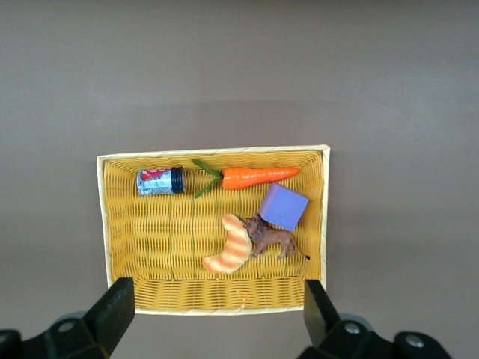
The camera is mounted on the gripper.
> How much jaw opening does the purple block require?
Probably around 0.072 m.
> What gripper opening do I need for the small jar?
About 0.041 m, judging by the image.
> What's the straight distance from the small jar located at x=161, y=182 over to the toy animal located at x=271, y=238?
It's about 0.219 m.
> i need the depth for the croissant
Maybe 0.533 m.
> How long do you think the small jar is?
Around 0.081 m long.
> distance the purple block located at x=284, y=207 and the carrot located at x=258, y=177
Approximately 0.071 m.
